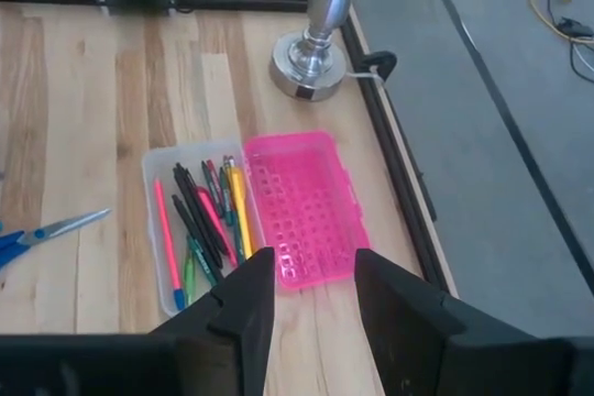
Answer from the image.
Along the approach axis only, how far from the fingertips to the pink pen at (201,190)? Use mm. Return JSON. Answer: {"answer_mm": 355}
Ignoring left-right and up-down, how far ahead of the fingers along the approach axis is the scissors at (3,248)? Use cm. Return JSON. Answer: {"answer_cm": 26.6}
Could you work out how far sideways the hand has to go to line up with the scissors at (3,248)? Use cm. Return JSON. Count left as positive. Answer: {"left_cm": 33.2}
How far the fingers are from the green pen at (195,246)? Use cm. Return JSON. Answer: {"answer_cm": 35.6}
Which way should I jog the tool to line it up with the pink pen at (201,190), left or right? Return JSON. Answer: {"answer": "left"}
